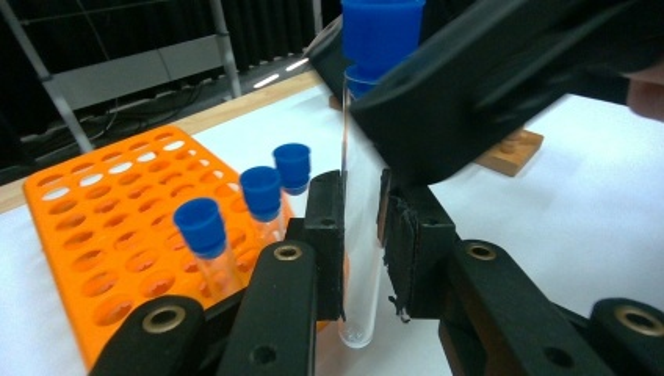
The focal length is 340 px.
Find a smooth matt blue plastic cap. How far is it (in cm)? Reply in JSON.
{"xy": [196, 218], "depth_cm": 12.0}
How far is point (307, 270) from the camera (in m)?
0.065
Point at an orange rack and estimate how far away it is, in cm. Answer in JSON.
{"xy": [104, 199], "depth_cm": 23.9}
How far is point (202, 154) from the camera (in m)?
0.280
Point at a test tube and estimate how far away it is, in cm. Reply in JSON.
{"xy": [259, 179], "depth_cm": 13.6}
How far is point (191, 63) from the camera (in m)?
1.641
